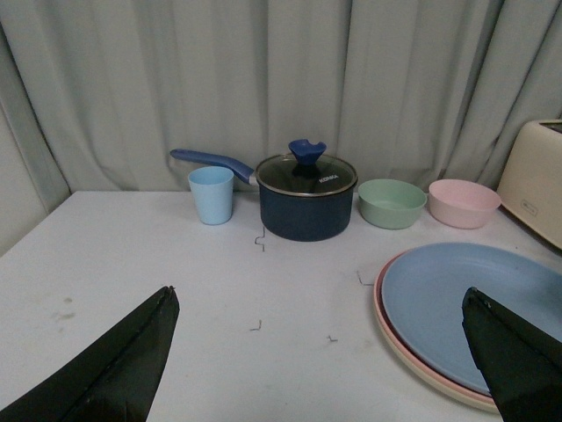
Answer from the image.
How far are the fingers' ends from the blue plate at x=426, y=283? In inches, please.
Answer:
16.4 inches away.
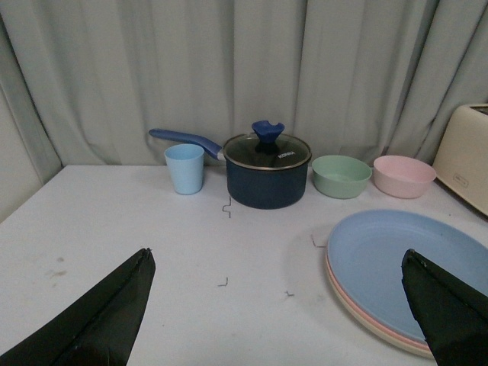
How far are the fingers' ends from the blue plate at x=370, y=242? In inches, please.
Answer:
16.6 inches away.
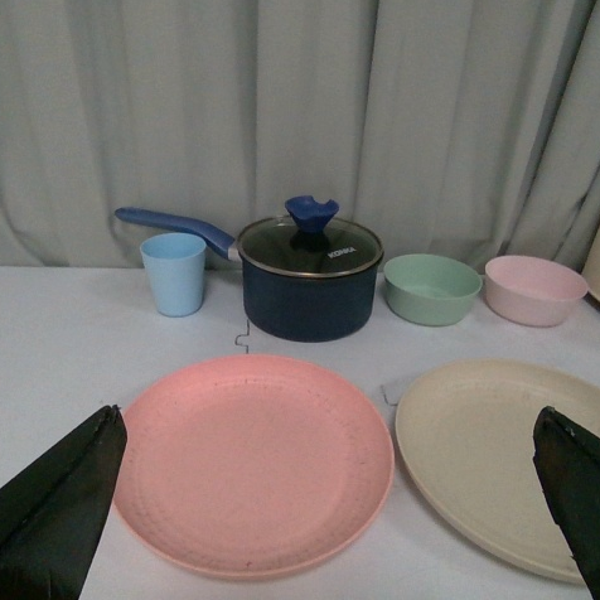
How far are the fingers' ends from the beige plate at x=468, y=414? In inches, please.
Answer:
16.1 inches away.
